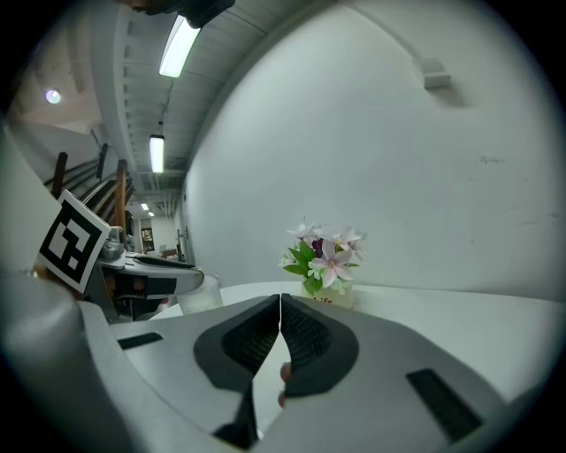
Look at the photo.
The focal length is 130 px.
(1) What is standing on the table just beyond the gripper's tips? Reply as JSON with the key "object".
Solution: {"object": "potted flowers"}
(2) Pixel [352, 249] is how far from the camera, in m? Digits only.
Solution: 0.200
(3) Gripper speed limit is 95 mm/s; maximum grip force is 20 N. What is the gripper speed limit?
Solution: The gripper speed limit is 95 mm/s.
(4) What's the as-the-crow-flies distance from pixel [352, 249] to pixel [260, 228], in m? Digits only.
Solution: 0.515
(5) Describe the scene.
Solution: A wide-angle view looks over a gripper with black fingertips toward a white surface against a plain pale wall. Ahead is an arrangement of pink and white blooms with green leaves. On the left, a square black-and-white marker stands out, and the room stretches back under bright ceiling lights.
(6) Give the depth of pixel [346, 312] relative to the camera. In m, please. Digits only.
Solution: 0.073
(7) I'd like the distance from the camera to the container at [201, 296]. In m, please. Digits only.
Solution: 0.135
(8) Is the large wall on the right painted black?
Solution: No, the wall on the right is white.
